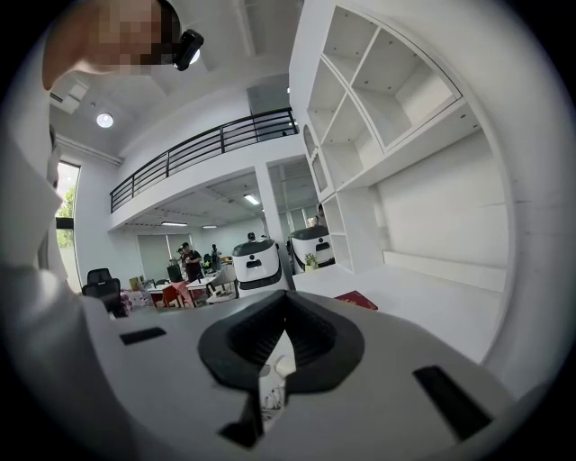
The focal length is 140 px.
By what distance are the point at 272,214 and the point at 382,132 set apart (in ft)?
6.309

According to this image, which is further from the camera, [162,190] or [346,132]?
[162,190]

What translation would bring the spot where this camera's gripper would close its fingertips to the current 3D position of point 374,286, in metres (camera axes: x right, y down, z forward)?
(0.415, 0.230, 0.431)

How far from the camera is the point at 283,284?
58.48 inches

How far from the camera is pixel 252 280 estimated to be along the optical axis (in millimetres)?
1403

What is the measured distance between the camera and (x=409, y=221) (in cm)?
56.8

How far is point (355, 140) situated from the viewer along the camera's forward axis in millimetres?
736

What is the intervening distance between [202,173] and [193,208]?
212.0 centimetres

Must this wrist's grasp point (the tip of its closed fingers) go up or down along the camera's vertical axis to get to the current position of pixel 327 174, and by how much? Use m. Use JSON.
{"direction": "up", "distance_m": 0.365}

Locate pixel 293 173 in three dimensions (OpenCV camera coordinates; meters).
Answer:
(0.164, -1.286, 3.181)

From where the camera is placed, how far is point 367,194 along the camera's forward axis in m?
0.753

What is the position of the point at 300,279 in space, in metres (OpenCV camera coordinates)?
(0.091, 0.372, 0.905)

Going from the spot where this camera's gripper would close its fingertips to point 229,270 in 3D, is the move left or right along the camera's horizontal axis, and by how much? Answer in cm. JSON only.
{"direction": "left", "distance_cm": 87.0}

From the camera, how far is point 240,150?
2.176 m

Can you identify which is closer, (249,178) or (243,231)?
(249,178)

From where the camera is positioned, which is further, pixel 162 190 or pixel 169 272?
pixel 169 272

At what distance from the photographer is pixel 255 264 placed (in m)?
1.419

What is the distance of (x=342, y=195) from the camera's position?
0.742m

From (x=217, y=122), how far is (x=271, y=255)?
3.281 m

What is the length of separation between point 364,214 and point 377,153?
0.359 m

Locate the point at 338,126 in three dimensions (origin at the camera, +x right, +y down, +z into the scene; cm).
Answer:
(27.2, -52.5, 59.7)

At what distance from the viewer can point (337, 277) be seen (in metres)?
0.764

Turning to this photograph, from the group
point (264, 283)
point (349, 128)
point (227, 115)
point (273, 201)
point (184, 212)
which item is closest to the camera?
point (349, 128)

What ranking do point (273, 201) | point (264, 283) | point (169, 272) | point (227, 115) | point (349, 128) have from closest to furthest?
point (349, 128), point (264, 283), point (273, 201), point (227, 115), point (169, 272)

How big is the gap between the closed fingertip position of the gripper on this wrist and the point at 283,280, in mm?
1533

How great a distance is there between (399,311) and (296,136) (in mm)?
2605

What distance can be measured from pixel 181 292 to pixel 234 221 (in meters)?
3.180
